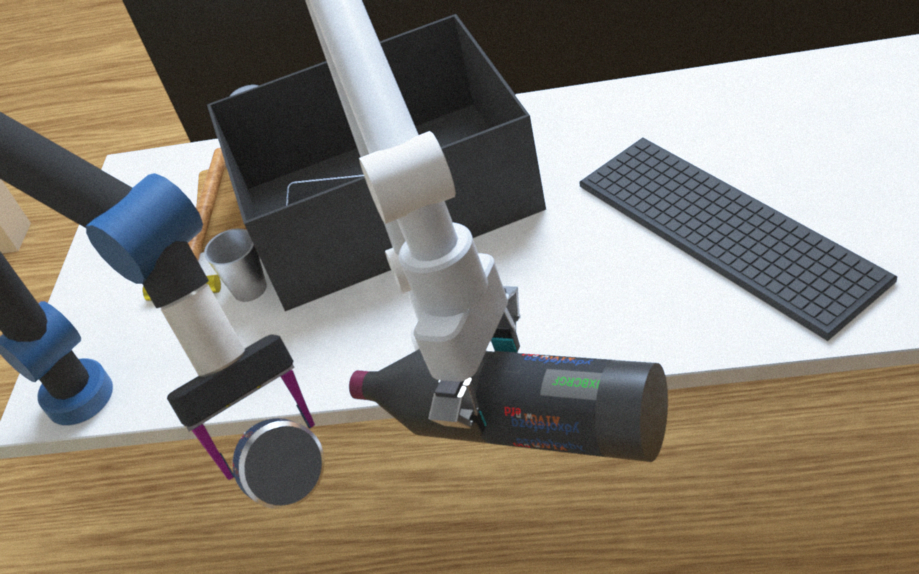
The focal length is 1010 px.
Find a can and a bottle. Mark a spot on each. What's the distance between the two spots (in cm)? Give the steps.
Can: pixel (278, 463), depth ~ 97.5 cm
Bottle: pixel (537, 402), depth ~ 89.9 cm
Difference across the image ~ 25.2 cm
Depth difference = 97.5 - 89.9 = 7.6 cm
Distance = sqrt(difference across the image**2 + depth difference**2) = sqrt(25.2**2 + 7.6**2) = 26.3 cm
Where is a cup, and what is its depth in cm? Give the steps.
Pixel: (240, 271)
Opposite edges: (220, 233), (253, 299)
Size in the image = sqrt((253 - 220)**2 + (299 - 233)**2) = 74 px
Real size ~ 10.4 cm
Depth = focal length * real size / size in the image = 1010 * 10.4 / 74 = 141.9 cm
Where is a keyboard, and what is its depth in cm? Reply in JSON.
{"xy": [740, 237], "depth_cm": 132.8}
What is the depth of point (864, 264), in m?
1.258
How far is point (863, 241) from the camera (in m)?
1.306
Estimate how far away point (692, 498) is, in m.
1.953
